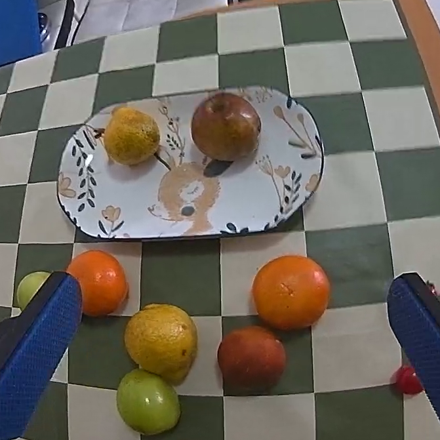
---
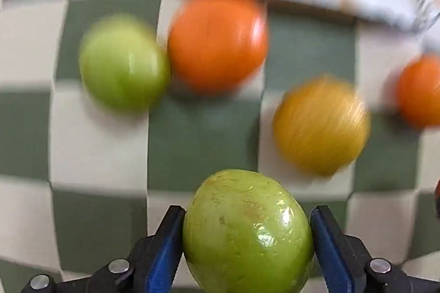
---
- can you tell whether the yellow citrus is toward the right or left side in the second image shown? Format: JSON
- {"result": "right"}
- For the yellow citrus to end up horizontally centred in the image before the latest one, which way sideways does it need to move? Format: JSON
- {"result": "right"}
